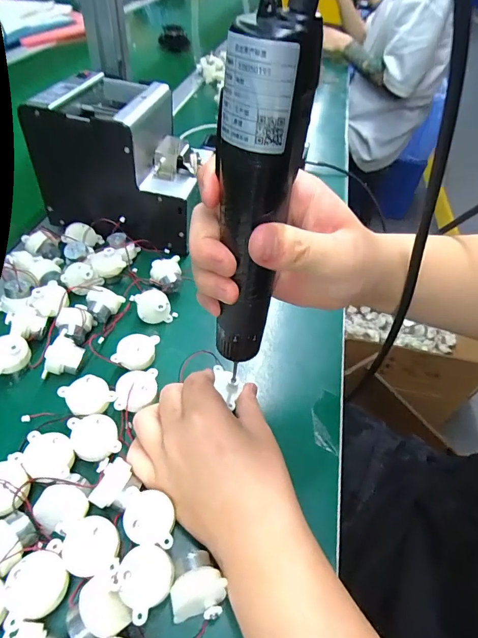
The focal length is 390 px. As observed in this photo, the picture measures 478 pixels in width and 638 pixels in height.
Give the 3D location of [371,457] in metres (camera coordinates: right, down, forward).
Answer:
(0.150, 0.156, 0.438)

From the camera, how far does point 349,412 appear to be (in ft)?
1.651

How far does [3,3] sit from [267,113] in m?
1.317

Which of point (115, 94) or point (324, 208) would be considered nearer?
point (324, 208)

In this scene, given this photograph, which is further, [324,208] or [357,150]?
[357,150]

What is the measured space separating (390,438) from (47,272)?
421 mm

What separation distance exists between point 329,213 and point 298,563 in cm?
19.6

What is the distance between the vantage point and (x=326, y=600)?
0.205 meters

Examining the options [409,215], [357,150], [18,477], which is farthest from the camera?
[409,215]

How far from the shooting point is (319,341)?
39.2 centimetres

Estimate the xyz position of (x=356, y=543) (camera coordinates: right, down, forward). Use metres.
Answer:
(0.112, 0.213, 0.369)

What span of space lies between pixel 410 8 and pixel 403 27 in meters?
0.037

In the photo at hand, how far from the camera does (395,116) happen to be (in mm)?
1140

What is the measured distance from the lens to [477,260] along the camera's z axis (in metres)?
0.290

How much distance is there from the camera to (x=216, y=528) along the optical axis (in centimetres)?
23.9

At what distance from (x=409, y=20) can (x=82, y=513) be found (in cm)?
117.9

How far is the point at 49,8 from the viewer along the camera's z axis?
39.73 inches

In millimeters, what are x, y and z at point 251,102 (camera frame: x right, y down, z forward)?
(5, -88, 158)

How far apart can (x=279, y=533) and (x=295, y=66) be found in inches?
9.22

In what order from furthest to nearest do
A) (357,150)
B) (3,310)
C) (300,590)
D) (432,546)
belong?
(357,150) > (3,310) > (432,546) > (300,590)

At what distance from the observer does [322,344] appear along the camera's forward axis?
1.276 ft

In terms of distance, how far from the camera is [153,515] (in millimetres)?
253

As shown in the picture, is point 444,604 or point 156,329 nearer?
point 444,604
